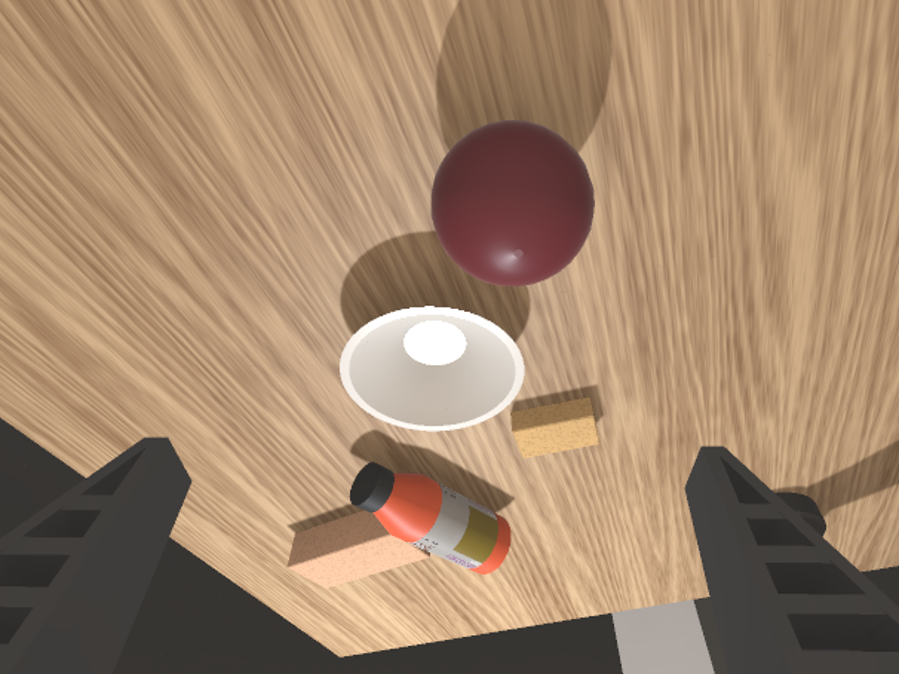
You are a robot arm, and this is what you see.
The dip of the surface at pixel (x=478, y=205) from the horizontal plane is 39 deg.
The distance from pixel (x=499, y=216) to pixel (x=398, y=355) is 5.9 inches.
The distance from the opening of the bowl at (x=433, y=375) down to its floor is 0.9 inches.
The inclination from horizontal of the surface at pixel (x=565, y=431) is 0 deg.
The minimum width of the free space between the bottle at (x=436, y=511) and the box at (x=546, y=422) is 2.6 inches.
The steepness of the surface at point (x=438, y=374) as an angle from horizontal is 40 deg.
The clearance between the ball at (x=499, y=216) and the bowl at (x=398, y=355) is 1.3 inches.
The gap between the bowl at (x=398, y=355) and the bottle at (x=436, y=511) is 2.4 inches.
